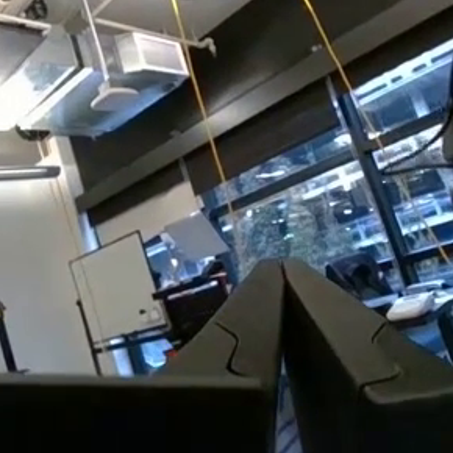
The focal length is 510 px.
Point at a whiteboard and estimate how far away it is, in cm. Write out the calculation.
Location: (113, 278)
Edges: (103, 246), (131, 332)
Apparent size = sqrt((131 - 103)**2 + (332 - 246)**2) = 90 px
Actual size ~ 78.7 cm
Depth = focal length * actual size / apparent size = 510 * 78.7 / 90 = 446.0 cm
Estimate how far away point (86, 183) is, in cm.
492.3
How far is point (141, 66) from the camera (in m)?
3.605
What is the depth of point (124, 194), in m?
4.727
